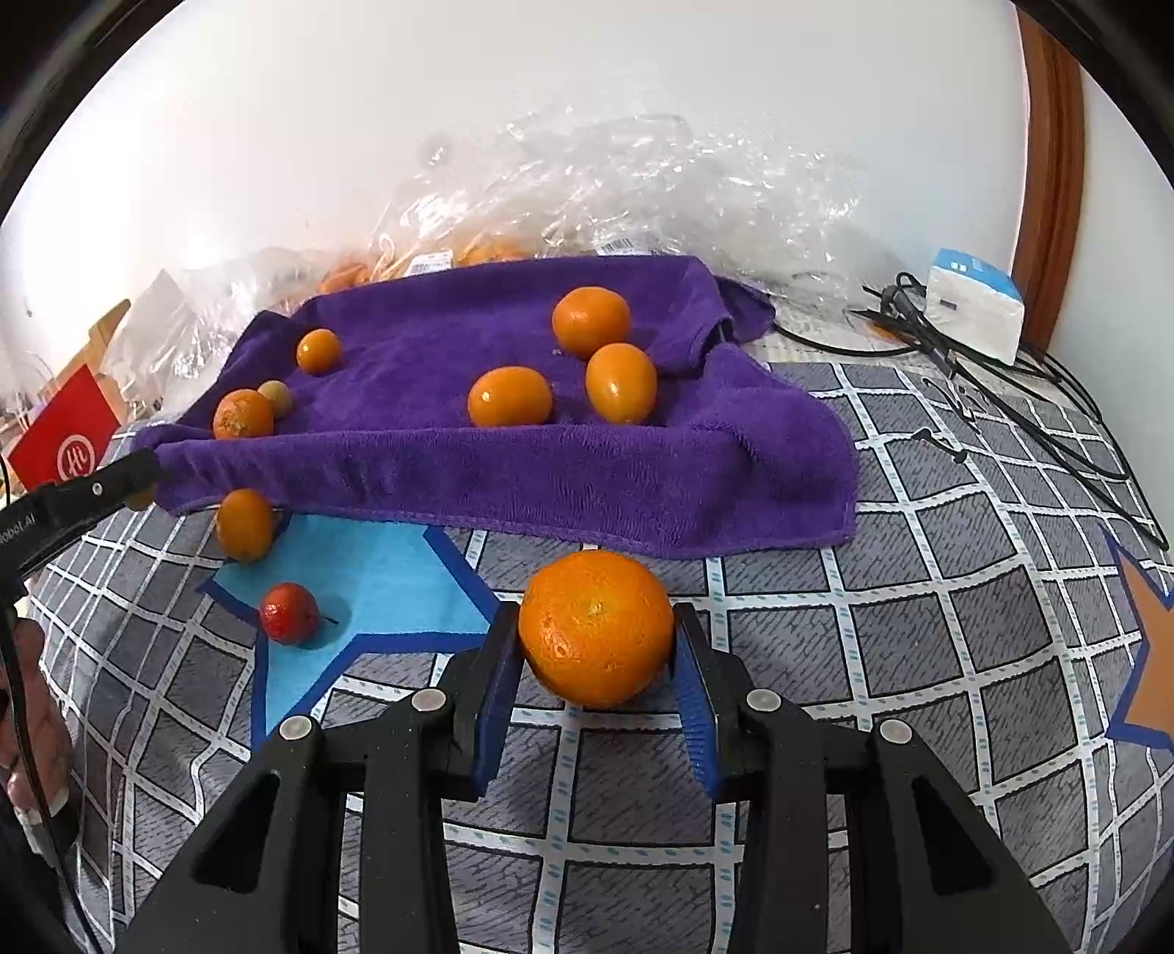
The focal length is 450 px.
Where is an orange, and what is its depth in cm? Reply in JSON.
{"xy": [593, 617], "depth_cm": 9.9}
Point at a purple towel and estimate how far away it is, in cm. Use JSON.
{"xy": [743, 461], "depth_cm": 13.8}
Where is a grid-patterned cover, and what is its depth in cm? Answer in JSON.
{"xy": [972, 614], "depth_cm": 11.3}
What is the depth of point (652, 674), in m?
0.10
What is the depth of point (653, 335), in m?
0.25
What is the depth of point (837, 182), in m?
0.26
